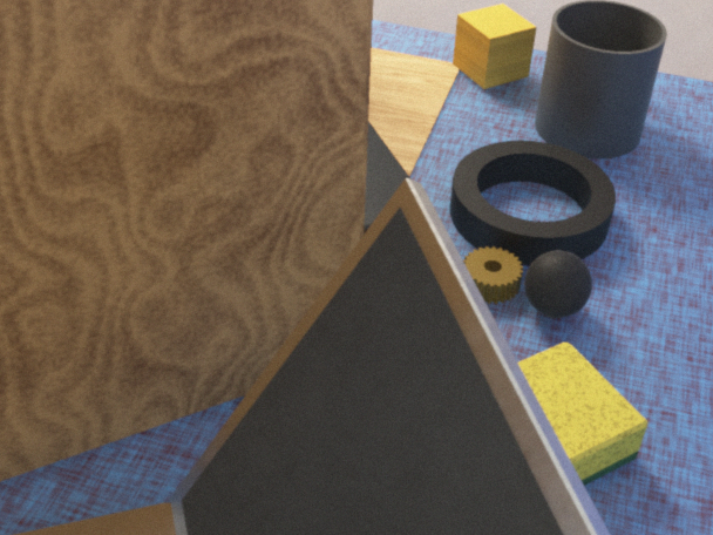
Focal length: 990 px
<question>Distance of the mug seen at (598, 82) from the lens? In centimetres, please. Leave out the unit.</question>
<answer>68</answer>
<question>Given 40 cm, is the cube seen at (494, 46) nearer the camera than that? Yes or no?</question>
<answer>No.</answer>
<question>What depth does the camera see the gear seen at (495, 273) at? In centimetres, please. Leave out the unit.</question>
<answer>60</answer>
<question>Which is farther out, the surface at (542, 449) or the surface at (413, 40)?</question>
<answer>surface at (413, 40)</answer>
<question>What is the depth value of the surface at (311, 222)? In centimetres, please. Leave out the unit.</question>
<answer>48</answer>
<question>Which is further off, the surface at (51, 269) or the ball seen at (558, 284)?</question>
<answer>ball seen at (558, 284)</answer>
<question>In this image, which is closer: the surface at (286, 444) or the surface at (215, 320)?</question>
<answer>surface at (286, 444)</answer>
